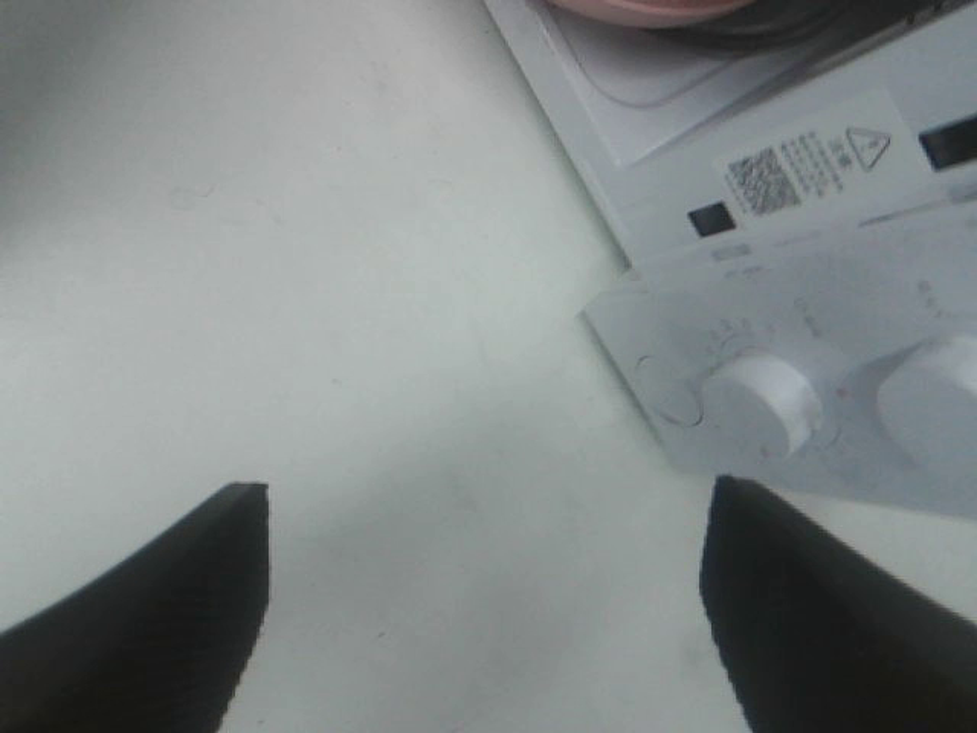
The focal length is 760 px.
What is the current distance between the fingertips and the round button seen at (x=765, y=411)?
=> Approx. 6.4 in.
